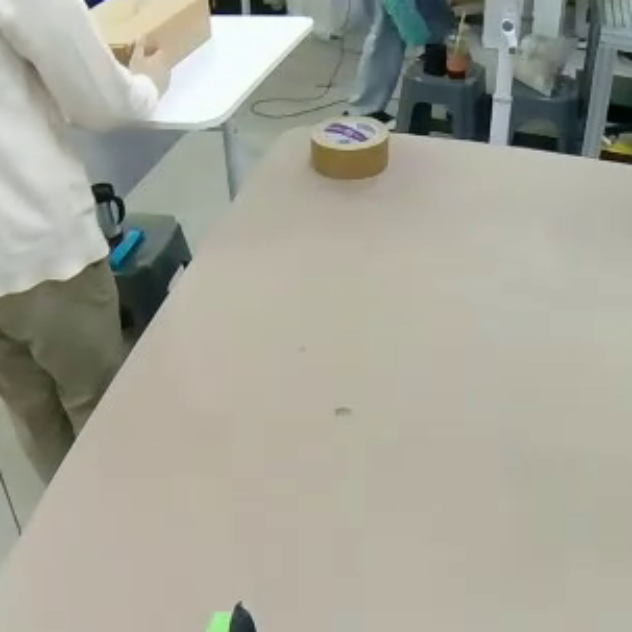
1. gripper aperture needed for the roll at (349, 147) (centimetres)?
10.7 cm
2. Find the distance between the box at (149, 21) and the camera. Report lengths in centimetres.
129.6 cm
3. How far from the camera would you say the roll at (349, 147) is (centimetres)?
100.4 cm
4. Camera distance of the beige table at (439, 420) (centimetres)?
71.4 cm
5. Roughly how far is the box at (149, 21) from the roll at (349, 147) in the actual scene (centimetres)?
63.1 cm
